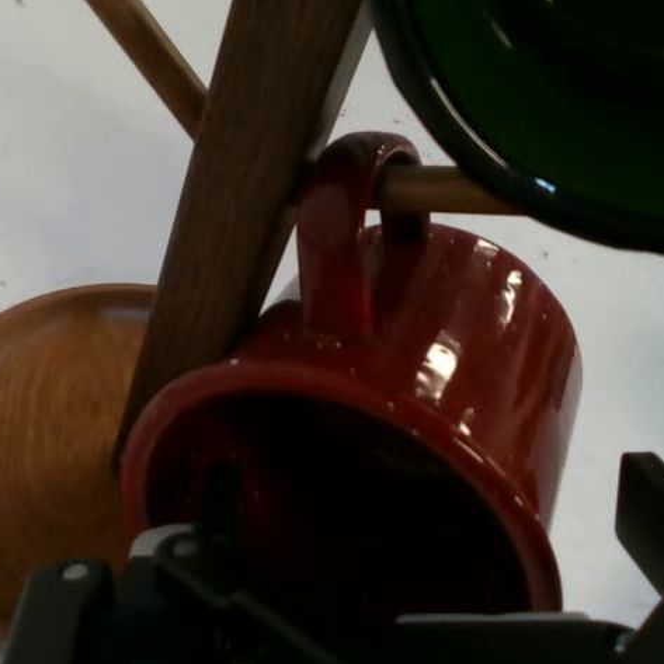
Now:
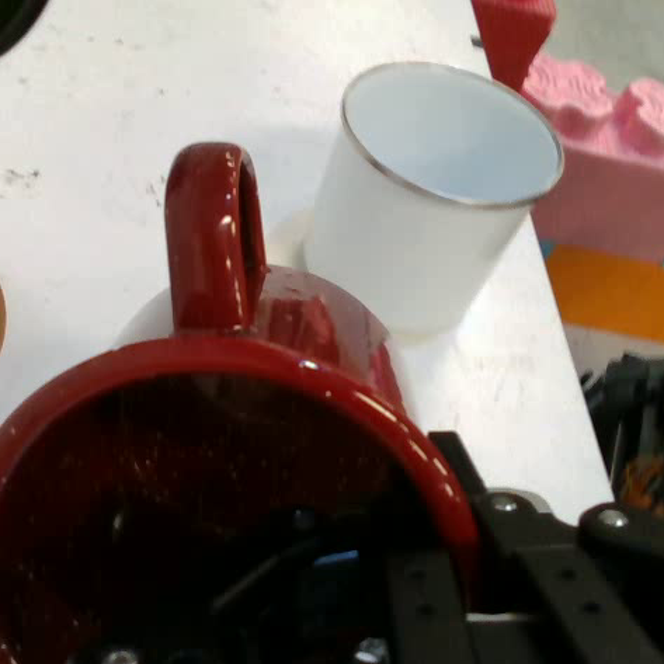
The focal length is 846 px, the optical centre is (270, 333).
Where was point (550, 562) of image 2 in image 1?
on the gripper
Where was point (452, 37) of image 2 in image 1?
out of view
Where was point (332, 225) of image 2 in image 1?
out of view
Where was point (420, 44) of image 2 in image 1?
out of view
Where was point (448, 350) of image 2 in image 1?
out of view
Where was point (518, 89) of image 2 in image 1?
out of view
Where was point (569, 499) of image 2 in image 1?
out of view
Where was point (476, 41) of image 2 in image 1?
out of view
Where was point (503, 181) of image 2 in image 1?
out of view
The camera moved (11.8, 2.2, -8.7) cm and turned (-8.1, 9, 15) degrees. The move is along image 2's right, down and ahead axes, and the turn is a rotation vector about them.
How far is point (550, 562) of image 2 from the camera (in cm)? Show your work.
Match in image 1: it moves with the camera, so can't triangulate
Depth ≈ 11.3 cm
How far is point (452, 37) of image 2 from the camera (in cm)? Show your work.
Match in image 1: out of view, so can't triangulate
Depth ≈ 66.0 cm
